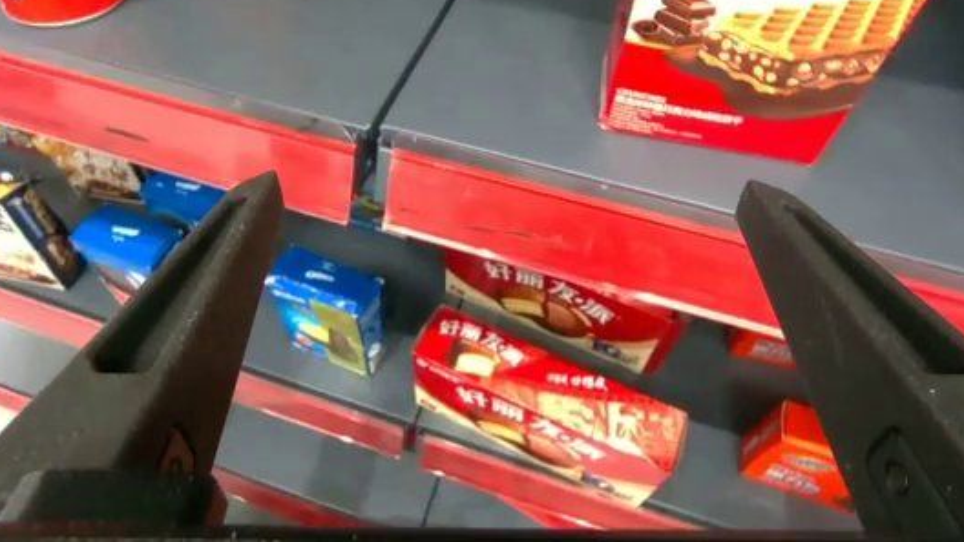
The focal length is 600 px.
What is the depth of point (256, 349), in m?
0.65
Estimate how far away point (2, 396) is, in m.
1.05
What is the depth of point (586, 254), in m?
0.28
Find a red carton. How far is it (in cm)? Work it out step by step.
Location: (581, 426)
Edges: (415, 352), (672, 466)
Size in the image = sqrt((672 - 415)**2 + (466 - 352)**2) = 281 px
Real size ~ 23.6 cm
Depth = focal length * real size / size in the image = 600 * 23.6 / 281 = 50.4 cm
